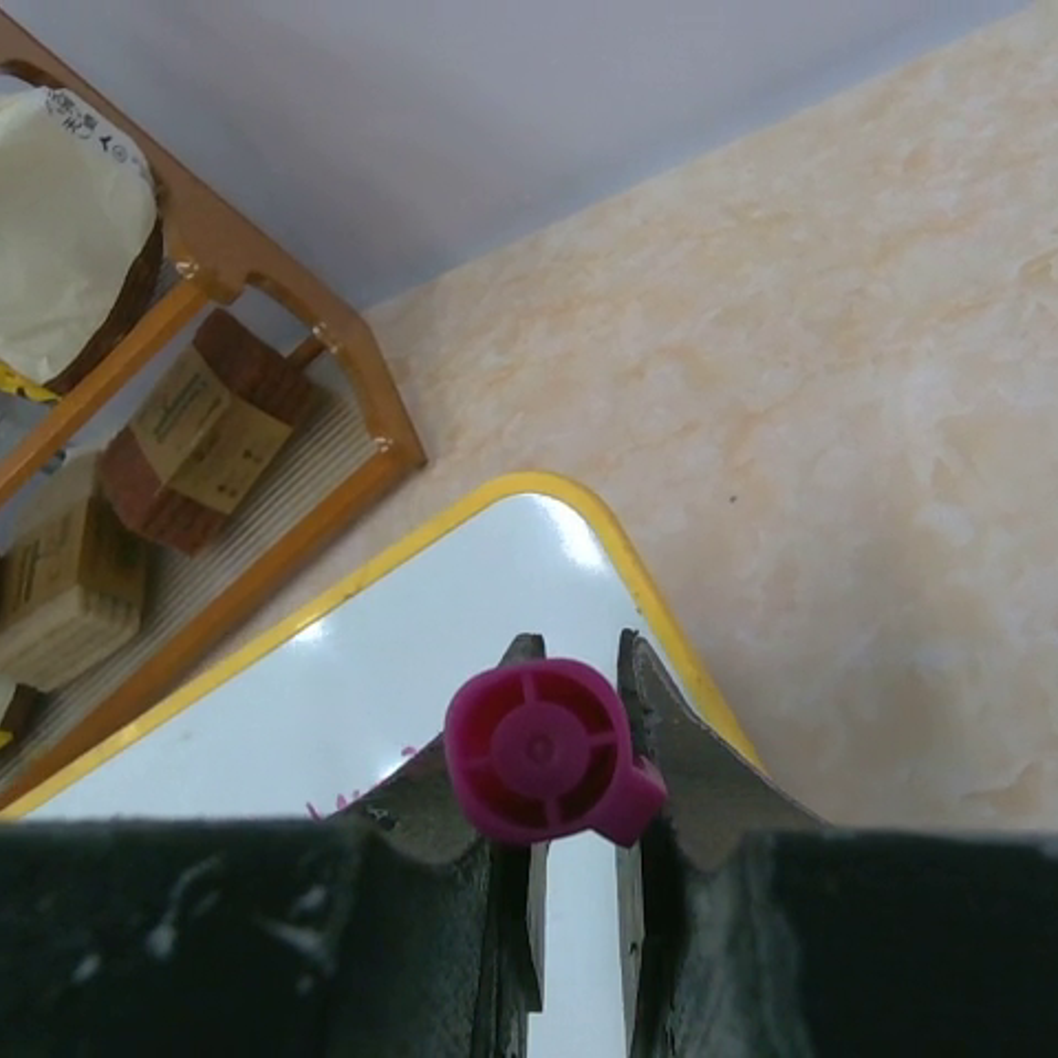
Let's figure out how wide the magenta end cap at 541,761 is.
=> 0.016 metres.
